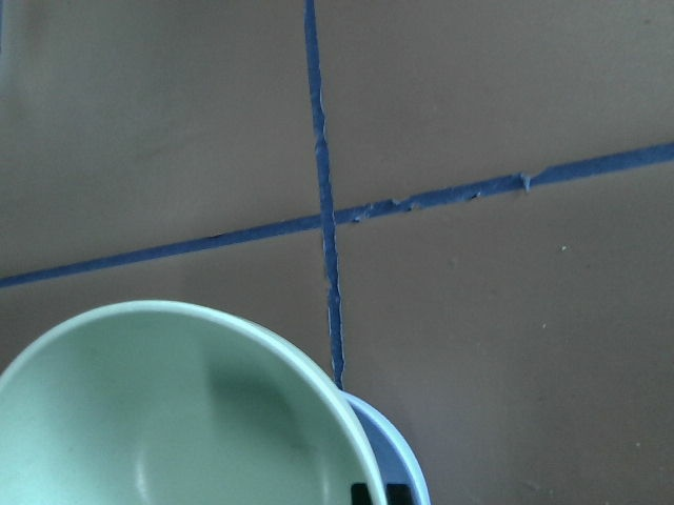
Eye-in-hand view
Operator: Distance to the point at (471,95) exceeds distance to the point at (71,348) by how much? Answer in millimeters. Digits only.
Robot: 122
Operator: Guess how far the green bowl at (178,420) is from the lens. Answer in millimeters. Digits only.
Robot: 198
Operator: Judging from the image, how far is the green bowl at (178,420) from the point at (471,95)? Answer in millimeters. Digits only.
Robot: 245
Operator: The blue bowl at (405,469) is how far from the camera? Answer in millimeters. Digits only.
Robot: 266
